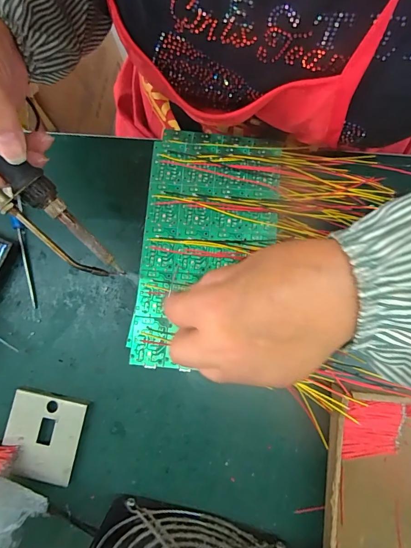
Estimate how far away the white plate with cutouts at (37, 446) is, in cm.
29.7
